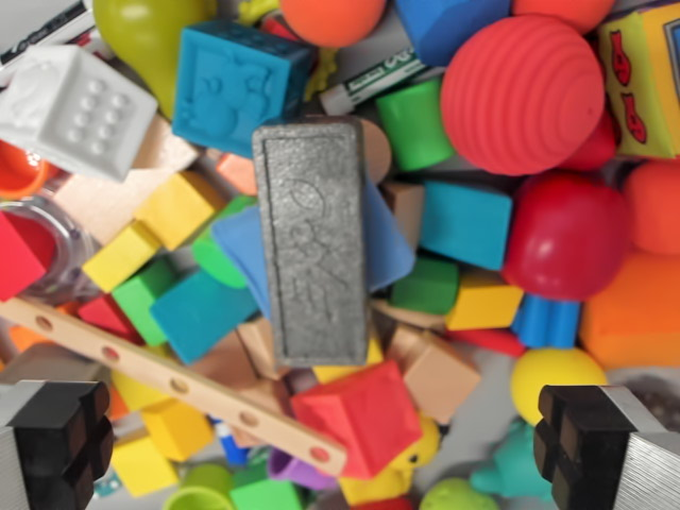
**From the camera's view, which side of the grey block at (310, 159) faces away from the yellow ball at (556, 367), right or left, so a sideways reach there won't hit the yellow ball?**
left

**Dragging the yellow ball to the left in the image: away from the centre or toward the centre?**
toward the centre

